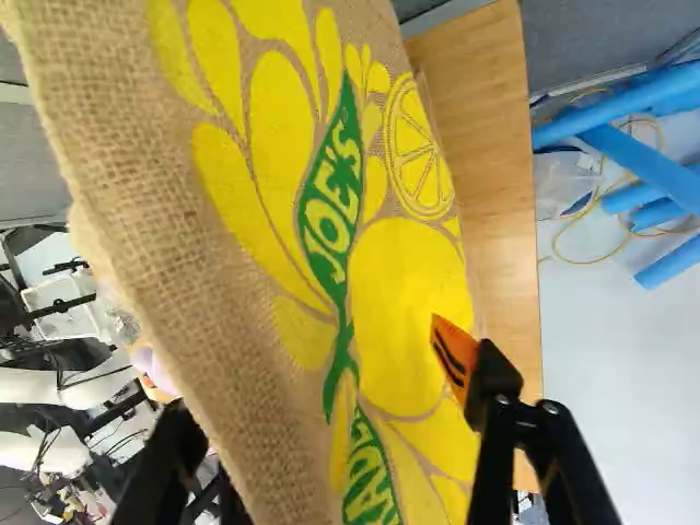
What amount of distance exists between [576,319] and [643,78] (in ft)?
2.38

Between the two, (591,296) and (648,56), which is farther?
(591,296)

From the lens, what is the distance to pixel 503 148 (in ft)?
0.90

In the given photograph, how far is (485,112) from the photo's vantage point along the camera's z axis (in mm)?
271

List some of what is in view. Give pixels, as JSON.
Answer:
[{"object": "bag", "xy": [264, 275]}]

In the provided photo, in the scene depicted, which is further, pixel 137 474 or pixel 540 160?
pixel 540 160

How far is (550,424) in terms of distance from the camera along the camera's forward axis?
0.10 metres

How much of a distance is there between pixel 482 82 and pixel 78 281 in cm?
112.8

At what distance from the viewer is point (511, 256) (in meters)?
0.30

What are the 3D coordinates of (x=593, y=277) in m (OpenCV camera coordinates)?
(0.787, 0.013, 0.870)

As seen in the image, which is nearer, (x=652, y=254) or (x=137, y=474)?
(x=137, y=474)

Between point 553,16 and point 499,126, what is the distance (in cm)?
26.0

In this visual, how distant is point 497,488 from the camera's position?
0.08 meters

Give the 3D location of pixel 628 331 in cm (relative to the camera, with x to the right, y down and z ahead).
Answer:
(91.9, 20.0, 87.5)

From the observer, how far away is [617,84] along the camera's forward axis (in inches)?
26.19

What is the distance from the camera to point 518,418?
0.11 meters

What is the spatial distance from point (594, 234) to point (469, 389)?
101.3 cm

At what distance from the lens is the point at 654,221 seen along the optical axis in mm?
730
